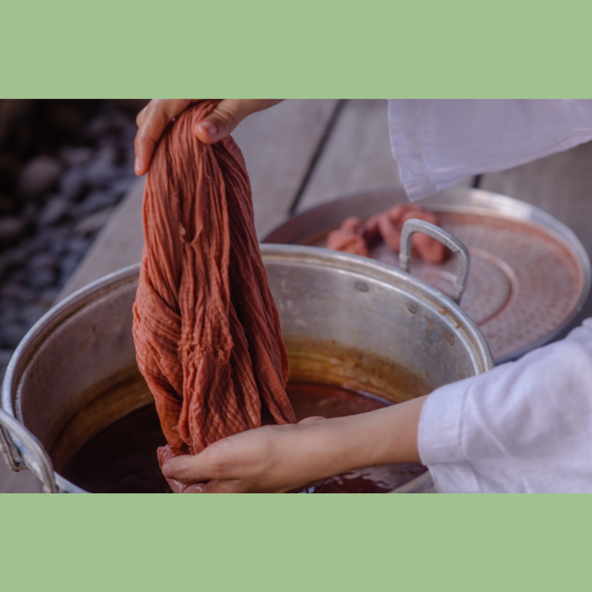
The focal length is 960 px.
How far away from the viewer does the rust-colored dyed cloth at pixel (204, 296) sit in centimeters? 89.3 centimeters.
